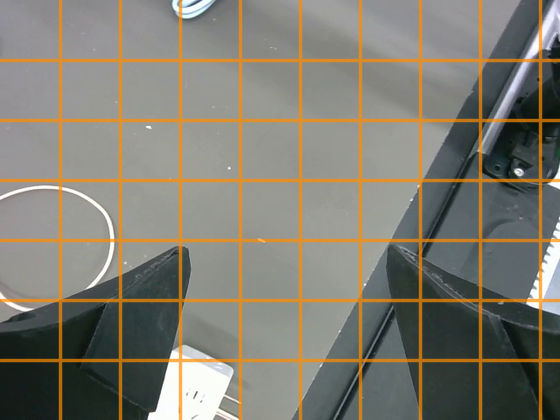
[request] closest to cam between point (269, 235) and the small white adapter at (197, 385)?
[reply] The small white adapter at (197, 385).
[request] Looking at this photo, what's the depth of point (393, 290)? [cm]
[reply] 13.9 cm.
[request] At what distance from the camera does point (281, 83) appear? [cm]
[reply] 41.7 cm.
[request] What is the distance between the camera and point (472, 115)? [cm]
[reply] 42.7 cm.
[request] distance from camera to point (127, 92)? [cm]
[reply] 40.4 cm.
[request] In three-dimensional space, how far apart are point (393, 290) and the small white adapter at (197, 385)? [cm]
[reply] 21.3 cm.
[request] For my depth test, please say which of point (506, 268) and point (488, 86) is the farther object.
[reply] Point (488, 86).
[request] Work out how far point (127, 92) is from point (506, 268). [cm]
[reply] 47.6 cm.
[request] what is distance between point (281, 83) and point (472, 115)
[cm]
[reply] 24.4 cm.
